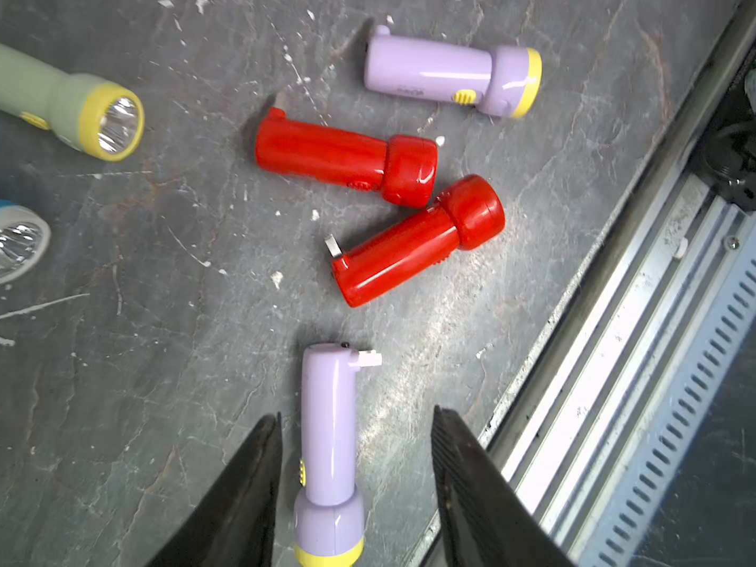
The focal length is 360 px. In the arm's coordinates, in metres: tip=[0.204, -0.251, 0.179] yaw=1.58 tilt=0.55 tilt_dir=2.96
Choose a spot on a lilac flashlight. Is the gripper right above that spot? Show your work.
Lilac flashlight: pixel (490, 80)
Going straight down, the gripper lands at: (331, 327)
Error right in the image ≈ 0.108 m
Error up in the image ≈ 0.162 m
Image right, in the arm's axes = (cos(yaw), sin(yaw)) = (cos(1.58), sin(1.58)) = (-0.009, 1.000)
Image up, in the arm's axes = (-sin(yaw), cos(yaw)) = (-1.000, -0.009)
Move = error right * image right + error up * image up = 0.108 * (-0.009, 1.000) + 0.162 * (-1.000, -0.009) = (-0.163, 0.107) m
Goal = tip + move = (0.204, -0.251) + (-0.163, 0.107) = (0.041, -0.144) m
Length of the move = sqrt((-0.163)^2 + 0.107^2) = 0.195 m
Lined up (within 0.02 m)? 0.195 >= 0.02, so no
